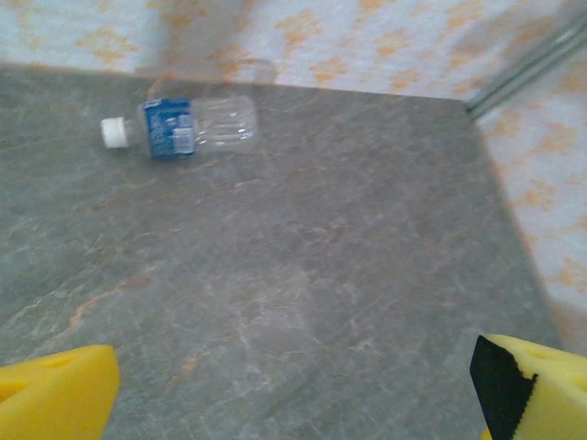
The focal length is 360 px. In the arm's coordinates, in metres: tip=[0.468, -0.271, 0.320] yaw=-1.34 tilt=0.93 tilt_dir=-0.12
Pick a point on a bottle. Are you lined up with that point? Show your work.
Bottle: at (170, 127)
Spot straight below the gripper: (166, 368)
Gap right in the image: about -0.032 m
Gap up in the image: about 0.228 m
Image right, in the arm's axes = (cos(yaw), sin(yaw)) = (cos(-1.34), sin(-1.34)) = (0.229, -0.973)
Image up, in the arm's axes = (-sin(yaw), cos(yaw)) = (0.973, 0.229)
Move = gap right * image right + gap up * image up = -0.032 * (0.229, -0.973) + 0.228 * (0.973, 0.229) = (0.215, 0.083) m
New position = tip + move = (0.468, -0.271) + (0.215, 0.083) = (0.683, -0.188) m
Length of the move = sqrt(0.215^2 + 0.083^2) = 0.230 m
Lined up (within 0.02 m)? 0.230 >= 0.02, so no
